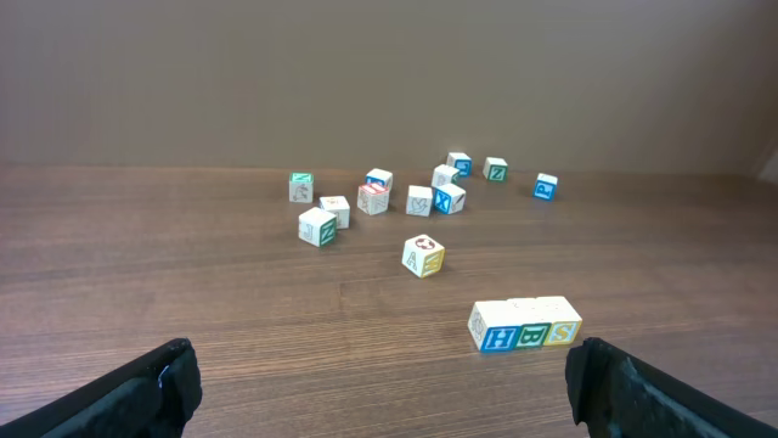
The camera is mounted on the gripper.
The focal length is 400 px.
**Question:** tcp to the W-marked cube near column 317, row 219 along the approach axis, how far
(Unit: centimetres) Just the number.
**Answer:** 32

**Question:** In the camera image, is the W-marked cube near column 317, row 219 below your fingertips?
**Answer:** no

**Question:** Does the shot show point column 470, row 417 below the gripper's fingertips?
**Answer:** yes

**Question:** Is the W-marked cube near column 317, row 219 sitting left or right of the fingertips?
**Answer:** left

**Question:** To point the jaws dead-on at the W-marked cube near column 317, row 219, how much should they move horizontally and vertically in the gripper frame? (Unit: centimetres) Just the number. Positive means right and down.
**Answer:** -8, 12

